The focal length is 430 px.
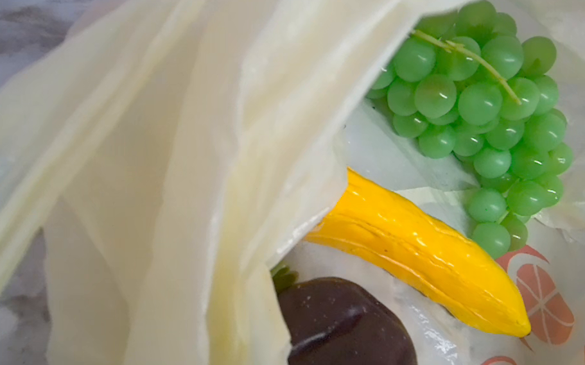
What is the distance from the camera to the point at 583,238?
25.9 cm

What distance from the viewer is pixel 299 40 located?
64 millimetres

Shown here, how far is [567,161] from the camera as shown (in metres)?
0.220

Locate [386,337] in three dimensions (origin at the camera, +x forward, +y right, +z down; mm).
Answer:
(106, 23, 36)

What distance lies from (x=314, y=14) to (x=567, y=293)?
25.4cm

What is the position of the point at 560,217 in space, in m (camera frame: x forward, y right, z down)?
(0.260, 0.153, 0.020)

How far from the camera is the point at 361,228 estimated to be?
16.2cm

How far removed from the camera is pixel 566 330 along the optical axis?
0.237 meters

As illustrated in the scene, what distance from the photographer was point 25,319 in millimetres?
117

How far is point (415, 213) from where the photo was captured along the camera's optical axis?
0.172 meters

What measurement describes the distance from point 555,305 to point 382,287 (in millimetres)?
125

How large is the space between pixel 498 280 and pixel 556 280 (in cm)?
9.8

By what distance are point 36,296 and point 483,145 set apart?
0.207 m

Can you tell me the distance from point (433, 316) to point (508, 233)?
7.0cm

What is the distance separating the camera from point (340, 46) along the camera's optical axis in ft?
0.214

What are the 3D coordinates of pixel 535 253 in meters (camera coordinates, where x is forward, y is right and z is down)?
(0.256, 0.138, 0.040)

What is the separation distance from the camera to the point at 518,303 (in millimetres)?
188

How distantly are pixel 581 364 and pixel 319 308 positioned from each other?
17.6 centimetres
